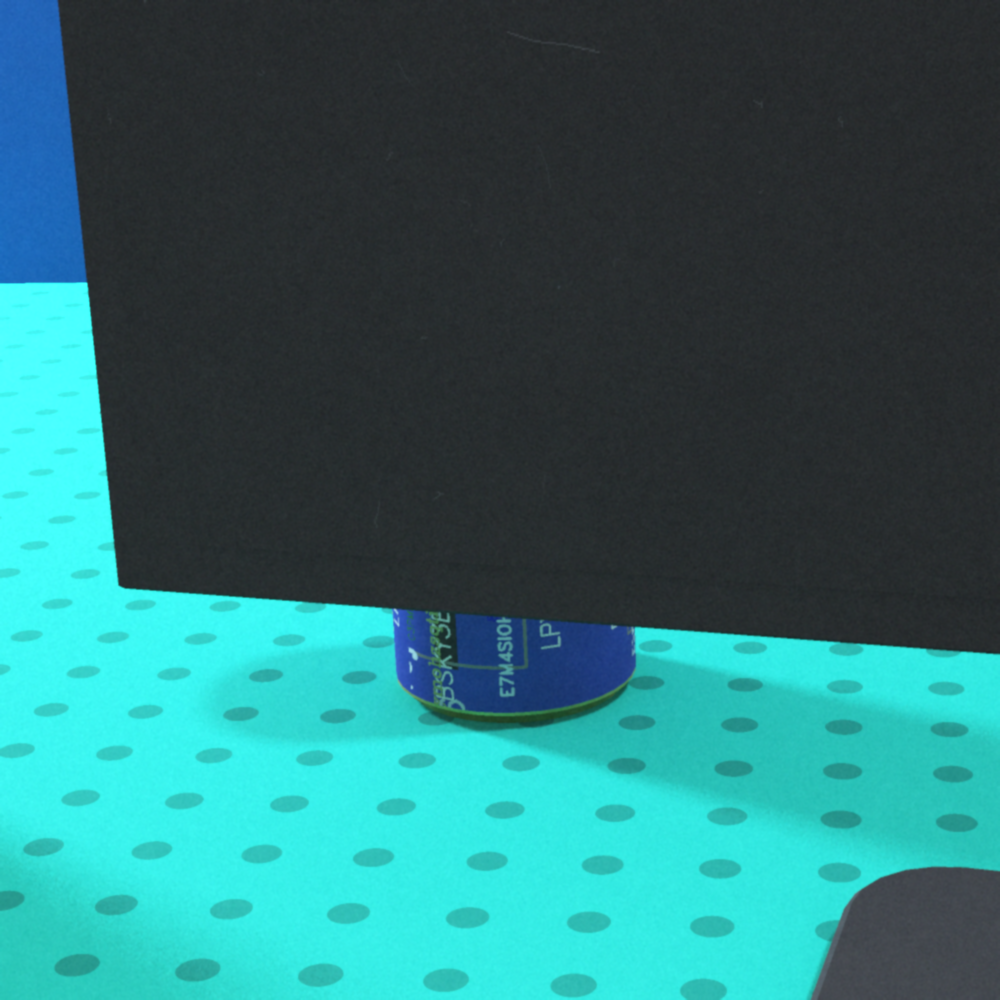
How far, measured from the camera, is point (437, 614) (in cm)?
66.1

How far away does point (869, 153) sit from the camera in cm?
41.5

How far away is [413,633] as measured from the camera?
0.671 metres

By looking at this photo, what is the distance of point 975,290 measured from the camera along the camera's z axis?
16.40 inches

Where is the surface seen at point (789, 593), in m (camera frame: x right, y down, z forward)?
(0.057, 0.019, 0.447)

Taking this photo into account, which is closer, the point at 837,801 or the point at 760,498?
the point at 760,498

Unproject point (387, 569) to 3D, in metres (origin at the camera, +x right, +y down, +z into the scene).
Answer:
(-0.024, 0.015, 0.474)

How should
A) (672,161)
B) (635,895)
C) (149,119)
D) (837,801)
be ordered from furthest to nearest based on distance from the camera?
(837,801) → (635,895) → (149,119) → (672,161)

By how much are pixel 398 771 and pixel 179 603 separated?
16.6cm

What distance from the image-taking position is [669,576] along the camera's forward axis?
1.488 feet

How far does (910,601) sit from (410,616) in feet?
0.835

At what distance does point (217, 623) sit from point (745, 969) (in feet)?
0.934

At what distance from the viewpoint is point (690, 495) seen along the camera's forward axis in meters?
0.447

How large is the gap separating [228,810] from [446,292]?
0.729 feet

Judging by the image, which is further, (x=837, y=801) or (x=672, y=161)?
(x=837, y=801)

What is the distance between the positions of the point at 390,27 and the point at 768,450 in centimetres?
11.0

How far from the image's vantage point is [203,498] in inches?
18.96

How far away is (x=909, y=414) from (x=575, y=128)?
0.274 ft

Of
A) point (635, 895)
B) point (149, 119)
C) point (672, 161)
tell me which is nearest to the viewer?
point (672, 161)

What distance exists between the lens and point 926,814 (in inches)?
23.59

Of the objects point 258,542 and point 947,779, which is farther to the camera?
point 947,779

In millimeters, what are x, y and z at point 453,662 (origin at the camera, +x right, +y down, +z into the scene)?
(-14, 48, 663)

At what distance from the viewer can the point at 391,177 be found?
17.54 inches
